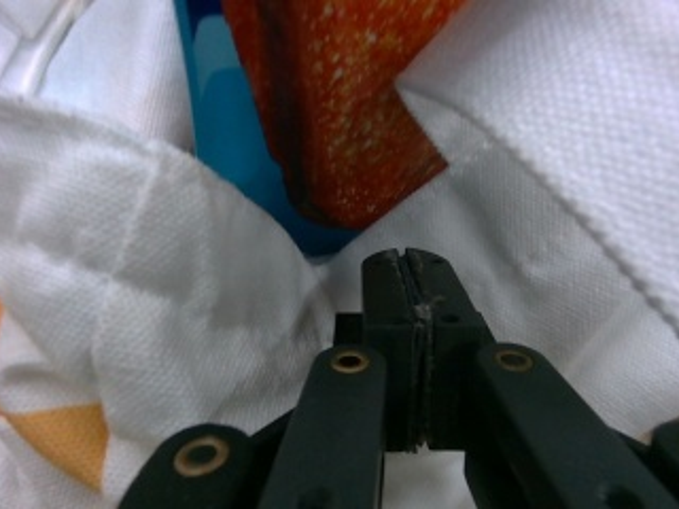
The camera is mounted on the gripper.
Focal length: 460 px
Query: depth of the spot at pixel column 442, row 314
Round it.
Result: Depth: 3 inches.
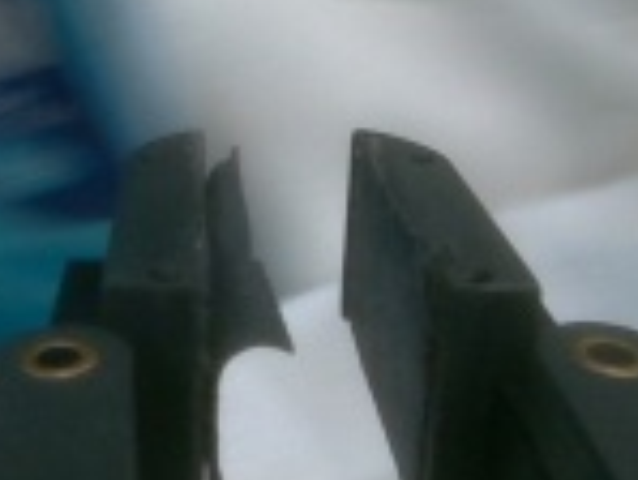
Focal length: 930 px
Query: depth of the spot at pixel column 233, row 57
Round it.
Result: Depth: 12 inches.
